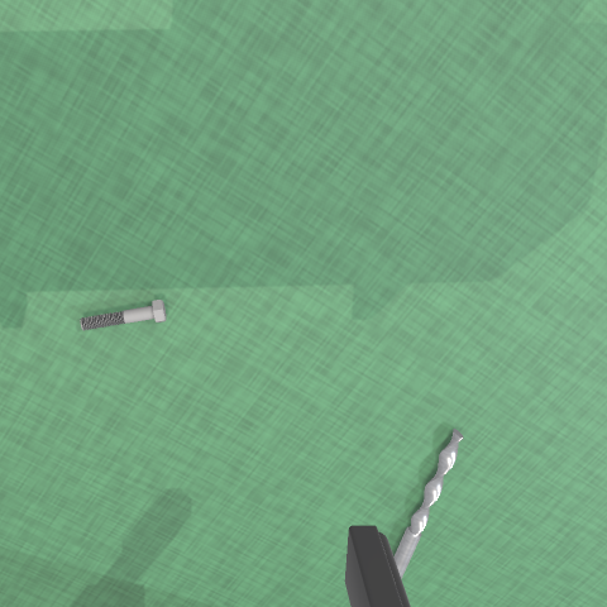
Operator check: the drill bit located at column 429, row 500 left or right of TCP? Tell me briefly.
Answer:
Hmm, right.
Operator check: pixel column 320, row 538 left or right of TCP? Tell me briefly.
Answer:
Hmm, right.
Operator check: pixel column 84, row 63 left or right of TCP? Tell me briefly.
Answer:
Hmm, left.
